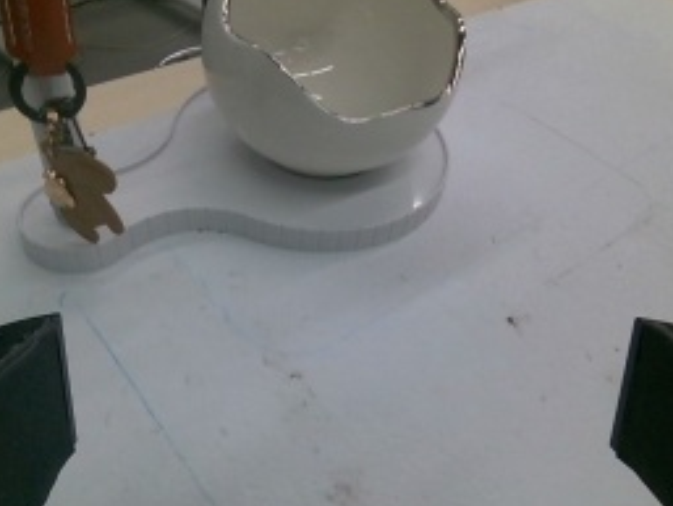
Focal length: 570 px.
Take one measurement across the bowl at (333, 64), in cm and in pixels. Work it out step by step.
True span ≈ 12.5 cm
Edge pixels: (208, 83), (456, 83)
Span in pixels = 456 - 208 = 248 px
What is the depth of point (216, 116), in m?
0.353
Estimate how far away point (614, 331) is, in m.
0.286
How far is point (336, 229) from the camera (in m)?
0.298
